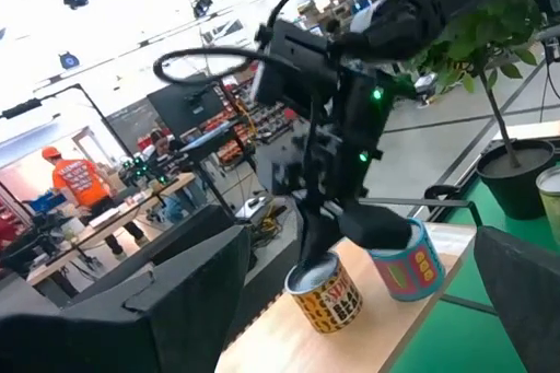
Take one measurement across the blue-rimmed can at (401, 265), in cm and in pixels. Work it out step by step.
Actual size ≈ 5.7 cm
Edge pixels: (382, 276), (433, 249)
Apparent size = √((433 - 382)² + (276 - 249)²) = 58 px
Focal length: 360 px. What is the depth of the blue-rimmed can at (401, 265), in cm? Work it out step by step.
Distance = focal length × actual size / apparent size = 360 × 5.7 / 58 = 35.4 cm
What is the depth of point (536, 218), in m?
0.584
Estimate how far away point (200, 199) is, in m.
2.976
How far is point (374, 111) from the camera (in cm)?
32.4
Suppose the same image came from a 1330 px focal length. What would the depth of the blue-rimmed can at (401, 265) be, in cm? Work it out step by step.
Distance = focal length × actual size / apparent size = 1330 × 5.7 / 58 = 130.7 cm
